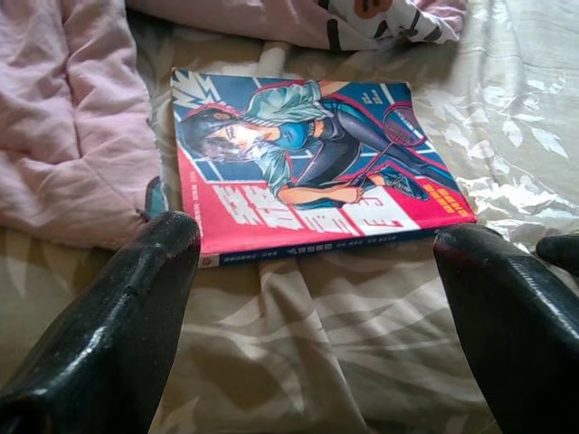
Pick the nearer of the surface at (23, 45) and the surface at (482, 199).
surface at (23, 45)
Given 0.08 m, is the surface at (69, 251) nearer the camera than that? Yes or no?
No.
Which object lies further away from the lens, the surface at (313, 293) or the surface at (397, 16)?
surface at (397, 16)
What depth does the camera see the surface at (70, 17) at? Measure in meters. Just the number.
0.233
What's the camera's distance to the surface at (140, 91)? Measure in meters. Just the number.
0.247
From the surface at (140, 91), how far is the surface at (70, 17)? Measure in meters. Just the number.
0.062
